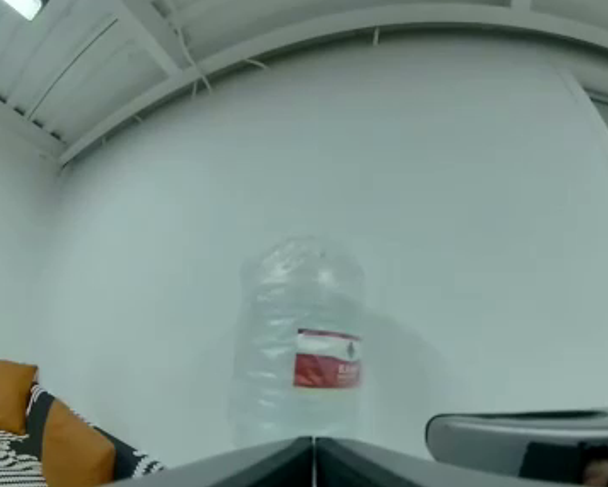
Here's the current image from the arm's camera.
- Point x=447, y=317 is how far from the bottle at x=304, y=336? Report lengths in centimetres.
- Estimated: 42.3cm.
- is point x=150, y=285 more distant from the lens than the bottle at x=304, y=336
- yes
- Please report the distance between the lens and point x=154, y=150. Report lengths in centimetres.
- Around 156.6cm.
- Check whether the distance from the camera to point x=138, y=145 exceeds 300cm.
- no
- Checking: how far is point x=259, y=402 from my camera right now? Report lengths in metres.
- Estimated at 0.395m.
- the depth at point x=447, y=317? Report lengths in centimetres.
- The depth is 60.2cm.
